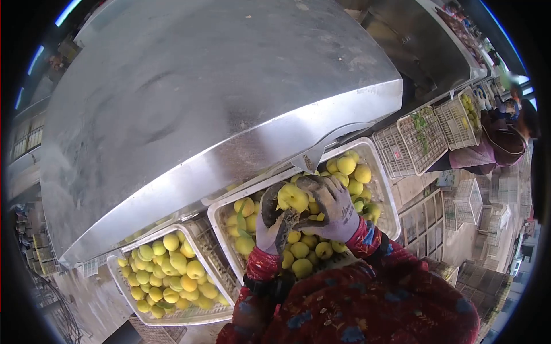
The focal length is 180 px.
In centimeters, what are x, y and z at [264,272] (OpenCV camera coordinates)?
(-2.5, 17.8, 30.4)

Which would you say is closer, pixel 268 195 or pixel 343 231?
pixel 343 231

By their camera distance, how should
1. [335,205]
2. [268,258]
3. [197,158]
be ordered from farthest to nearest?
[268,258] → [335,205] → [197,158]

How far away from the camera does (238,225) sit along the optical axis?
0.482 metres

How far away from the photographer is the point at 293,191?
0.306 meters

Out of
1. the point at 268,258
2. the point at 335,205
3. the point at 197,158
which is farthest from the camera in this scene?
the point at 268,258

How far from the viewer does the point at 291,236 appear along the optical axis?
567mm

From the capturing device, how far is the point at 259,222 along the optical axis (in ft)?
1.052

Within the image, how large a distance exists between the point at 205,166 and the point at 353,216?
0.258m

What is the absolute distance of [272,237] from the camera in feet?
0.966

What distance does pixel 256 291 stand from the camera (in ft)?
0.997

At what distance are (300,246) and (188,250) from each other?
365mm

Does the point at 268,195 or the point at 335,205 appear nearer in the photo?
the point at 335,205

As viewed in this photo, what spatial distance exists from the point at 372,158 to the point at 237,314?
0.574 meters

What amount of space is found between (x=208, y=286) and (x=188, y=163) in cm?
55.7

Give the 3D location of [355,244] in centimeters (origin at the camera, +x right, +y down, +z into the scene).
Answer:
(14.7, 12.1, 29.0)

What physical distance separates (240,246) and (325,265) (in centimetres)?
29.0

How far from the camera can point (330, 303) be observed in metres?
0.247

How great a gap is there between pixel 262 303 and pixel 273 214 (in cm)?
19.7

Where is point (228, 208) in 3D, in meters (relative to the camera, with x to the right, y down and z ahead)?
(-0.175, 0.106, 0.612)

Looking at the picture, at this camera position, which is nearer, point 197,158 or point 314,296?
point 197,158

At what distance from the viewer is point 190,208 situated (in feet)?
1.726

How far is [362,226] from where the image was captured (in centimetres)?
29.3
